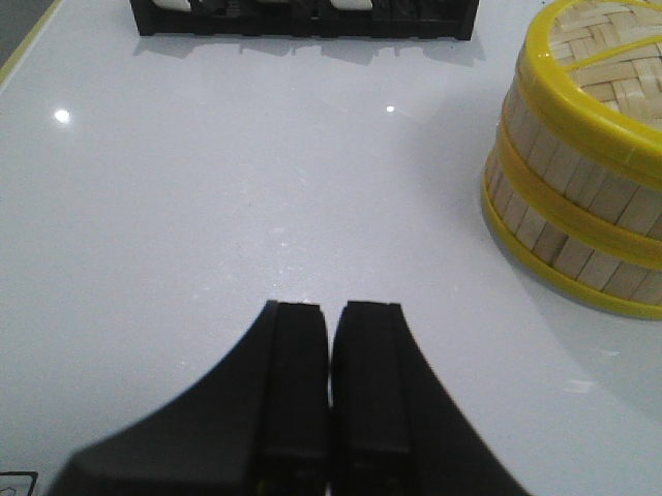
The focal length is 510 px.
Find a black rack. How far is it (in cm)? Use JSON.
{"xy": [249, 18], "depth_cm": 60.4}
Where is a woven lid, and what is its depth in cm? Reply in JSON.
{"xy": [590, 67], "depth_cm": 31.9}
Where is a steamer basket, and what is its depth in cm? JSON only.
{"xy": [573, 191], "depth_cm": 32.9}
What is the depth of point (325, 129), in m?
0.504
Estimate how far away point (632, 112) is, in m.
0.295
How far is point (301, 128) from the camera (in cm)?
50.5
